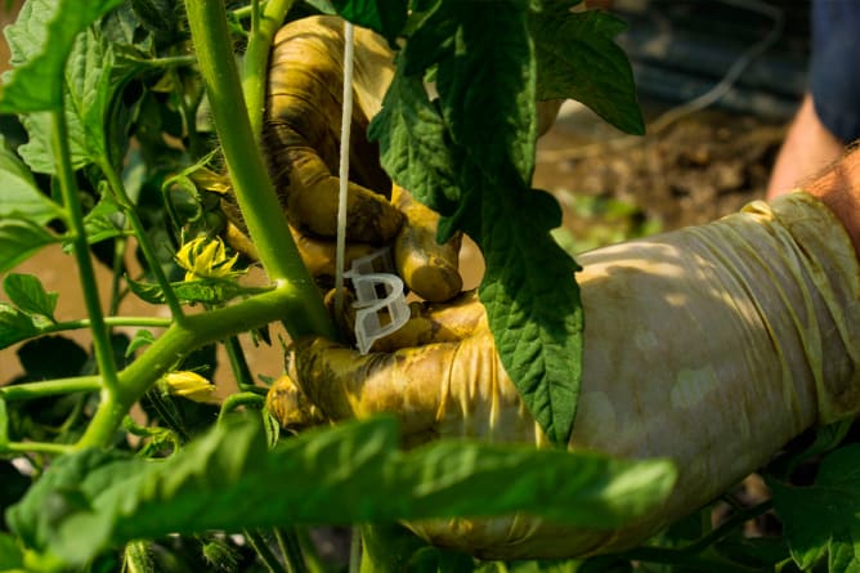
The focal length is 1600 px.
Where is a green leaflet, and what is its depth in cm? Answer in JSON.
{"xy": [321, 488], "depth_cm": 35.0}
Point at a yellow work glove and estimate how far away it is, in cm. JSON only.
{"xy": [321, 159], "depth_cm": 54.6}
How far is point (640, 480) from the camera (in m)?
0.35
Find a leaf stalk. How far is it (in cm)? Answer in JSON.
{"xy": [81, 249], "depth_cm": 40.6}
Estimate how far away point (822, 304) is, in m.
0.54
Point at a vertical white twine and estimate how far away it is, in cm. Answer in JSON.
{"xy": [343, 170], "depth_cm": 50.6}
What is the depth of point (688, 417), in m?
0.50
